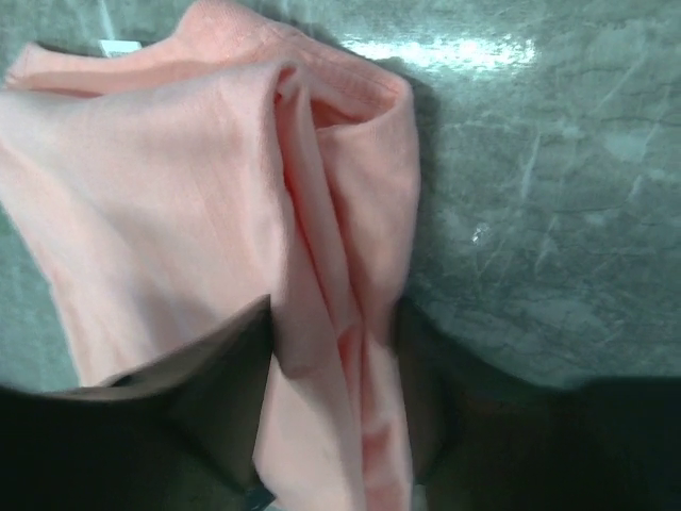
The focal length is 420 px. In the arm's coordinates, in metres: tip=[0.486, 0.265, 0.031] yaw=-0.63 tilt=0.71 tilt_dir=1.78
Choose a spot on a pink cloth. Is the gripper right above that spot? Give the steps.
Pink cloth: at (218, 167)
Spot straight below the gripper: (334, 305)
Gap right in the image: about -0.026 m
Gap up in the image: about 0.051 m
Image right, in the arm's axes = (cos(yaw), sin(yaw)) = (cos(-0.63), sin(-0.63)) = (0.808, -0.589)
Image up, in the arm's axes = (-sin(yaw), cos(yaw)) = (0.589, 0.808)
Move = gap right * image right + gap up * image up = -0.026 * (0.808, -0.589) + 0.051 * (0.589, 0.808) = (0.009, 0.057) m
Goal = tip + move = (0.486, 0.265) + (0.009, 0.057) = (0.495, 0.322) m
Distance to move = sqrt(0.009^2 + 0.057^2) = 0.058 m
Lined up (within 0.02 m)? 0.058 >= 0.02, so no
